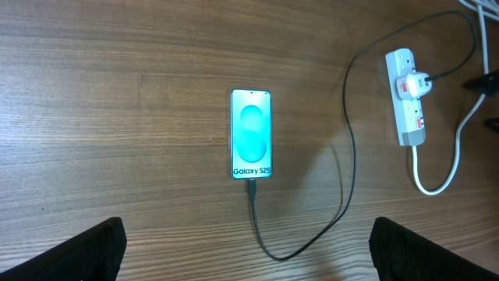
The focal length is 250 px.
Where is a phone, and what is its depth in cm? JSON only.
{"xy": [250, 101], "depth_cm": 41.9}
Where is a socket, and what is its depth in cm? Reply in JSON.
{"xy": [401, 65], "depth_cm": 52.4}
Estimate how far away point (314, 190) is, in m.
0.468
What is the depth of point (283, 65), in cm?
45.3
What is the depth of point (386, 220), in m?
0.089
